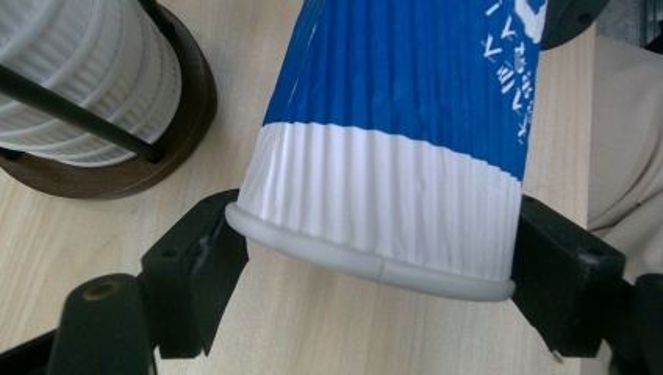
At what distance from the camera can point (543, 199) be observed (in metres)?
0.179

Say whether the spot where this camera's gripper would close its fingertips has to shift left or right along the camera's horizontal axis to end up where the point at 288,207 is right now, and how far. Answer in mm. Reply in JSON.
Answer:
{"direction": "left", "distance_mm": 17}

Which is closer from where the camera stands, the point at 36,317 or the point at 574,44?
the point at 36,317

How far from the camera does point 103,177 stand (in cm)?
15.6

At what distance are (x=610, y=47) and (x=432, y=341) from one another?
11.17 inches

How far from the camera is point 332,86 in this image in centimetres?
5.9

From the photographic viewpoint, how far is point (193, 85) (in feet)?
0.542

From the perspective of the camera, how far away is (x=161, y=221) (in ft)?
0.542

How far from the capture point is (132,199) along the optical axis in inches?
6.53

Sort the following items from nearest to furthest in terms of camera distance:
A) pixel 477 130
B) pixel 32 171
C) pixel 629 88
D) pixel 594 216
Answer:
pixel 477 130, pixel 32 171, pixel 629 88, pixel 594 216

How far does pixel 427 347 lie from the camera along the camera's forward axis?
0.539ft

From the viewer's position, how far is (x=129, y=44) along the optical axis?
4.69 inches

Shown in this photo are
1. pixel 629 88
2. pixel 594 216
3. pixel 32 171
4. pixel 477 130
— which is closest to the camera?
pixel 477 130

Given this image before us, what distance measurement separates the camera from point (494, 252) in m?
0.062

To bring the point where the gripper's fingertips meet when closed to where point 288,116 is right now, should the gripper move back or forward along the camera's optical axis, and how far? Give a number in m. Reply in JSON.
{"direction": "back", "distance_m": 0.051}

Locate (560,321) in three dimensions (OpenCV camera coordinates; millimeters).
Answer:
(43, 25, 63)

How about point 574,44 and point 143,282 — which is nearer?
point 143,282

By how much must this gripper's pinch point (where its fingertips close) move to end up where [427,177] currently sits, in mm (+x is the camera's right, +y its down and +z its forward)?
(6, -9, -57)

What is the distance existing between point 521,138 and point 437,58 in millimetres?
22

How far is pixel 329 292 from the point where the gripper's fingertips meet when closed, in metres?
0.069

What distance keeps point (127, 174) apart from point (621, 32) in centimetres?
125.0

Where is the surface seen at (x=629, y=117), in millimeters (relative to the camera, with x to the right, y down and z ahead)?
(231, -54, 261)

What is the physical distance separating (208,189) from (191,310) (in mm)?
116

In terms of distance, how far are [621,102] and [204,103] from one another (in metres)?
0.305

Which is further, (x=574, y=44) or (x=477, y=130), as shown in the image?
(x=574, y=44)

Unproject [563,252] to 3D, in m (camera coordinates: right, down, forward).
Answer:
(0.042, 0.012, 0.061)

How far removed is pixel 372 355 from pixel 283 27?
177 millimetres
